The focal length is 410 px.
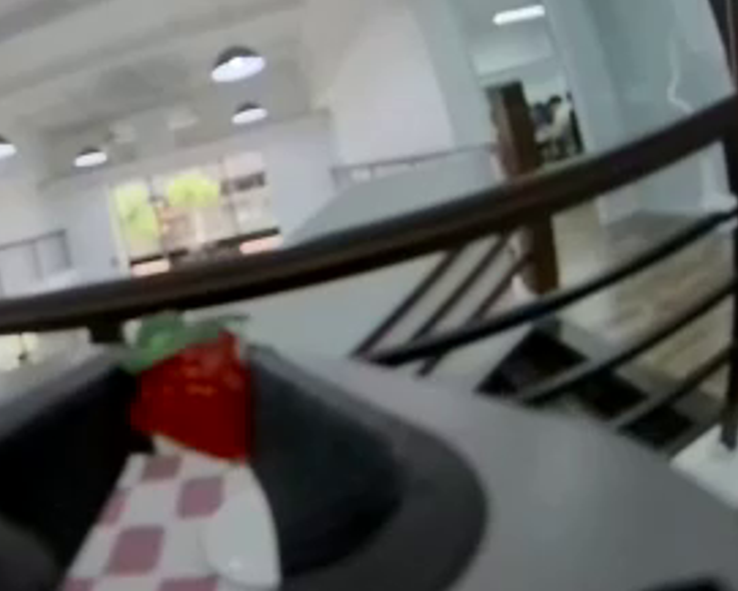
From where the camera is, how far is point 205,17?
177.38 inches

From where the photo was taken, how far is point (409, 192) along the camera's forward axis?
2.35 meters

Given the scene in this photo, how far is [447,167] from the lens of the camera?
2.37 meters

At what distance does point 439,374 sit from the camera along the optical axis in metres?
2.57

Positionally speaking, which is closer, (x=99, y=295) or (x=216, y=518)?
(x=216, y=518)

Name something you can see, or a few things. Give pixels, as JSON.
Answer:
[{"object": "red strawberry", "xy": [191, 393]}]

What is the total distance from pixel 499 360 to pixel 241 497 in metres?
2.23

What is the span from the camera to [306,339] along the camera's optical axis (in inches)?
94.14

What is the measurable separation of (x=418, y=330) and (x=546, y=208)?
5.694 ft

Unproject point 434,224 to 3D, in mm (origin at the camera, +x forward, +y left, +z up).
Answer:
(722, -110, 113)

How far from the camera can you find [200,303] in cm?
67.3

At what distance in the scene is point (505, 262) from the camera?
252.1cm

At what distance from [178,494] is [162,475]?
0.06 meters

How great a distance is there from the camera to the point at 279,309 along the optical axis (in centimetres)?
232.2

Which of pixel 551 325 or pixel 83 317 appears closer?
pixel 83 317

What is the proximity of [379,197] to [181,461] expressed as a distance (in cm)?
189.5

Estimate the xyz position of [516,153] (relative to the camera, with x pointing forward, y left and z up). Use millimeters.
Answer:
(2266, -825, 704)
